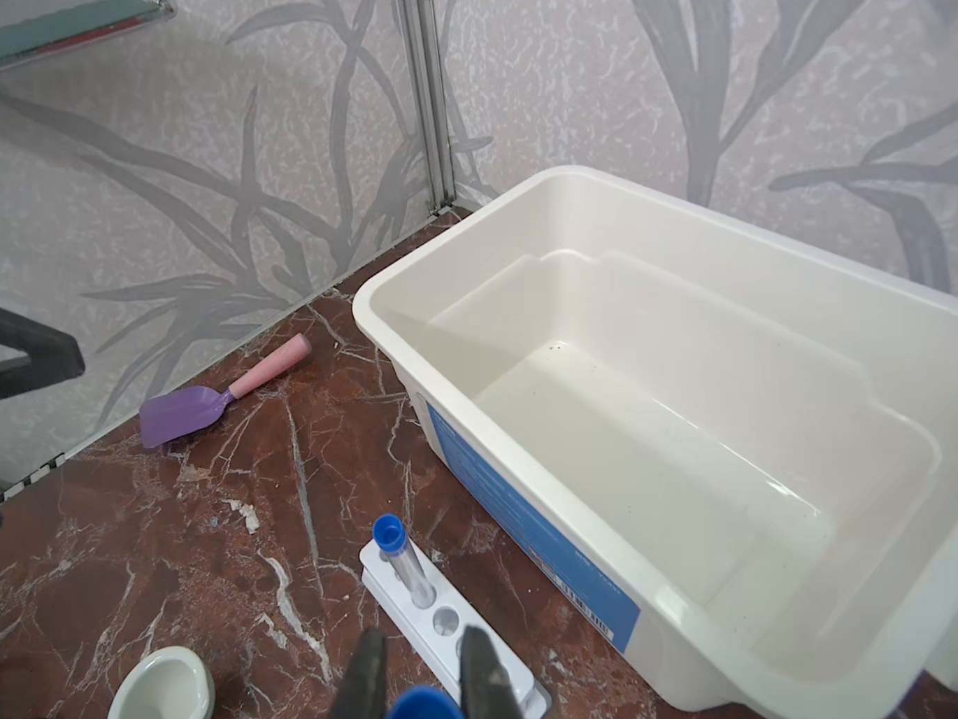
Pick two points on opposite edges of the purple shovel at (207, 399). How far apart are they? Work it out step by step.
True size: about 19.2 cm
Edges: (141, 429), (306, 356)
Size in pixels = sqrt((306 - 141)^2 + (429 - 356)^2) = 180 px
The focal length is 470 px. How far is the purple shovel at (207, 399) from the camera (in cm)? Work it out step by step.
Distance from the camera = focal length * true size / size in pixels = 470 * 19.2 / 180 = 50.1 cm
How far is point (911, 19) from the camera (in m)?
0.307
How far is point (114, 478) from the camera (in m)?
0.512
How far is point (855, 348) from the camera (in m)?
0.288
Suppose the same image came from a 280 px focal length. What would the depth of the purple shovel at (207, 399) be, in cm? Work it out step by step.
Distance from the camera = focal length * true size / size in pixels = 280 * 19.2 / 180 = 29.9 cm
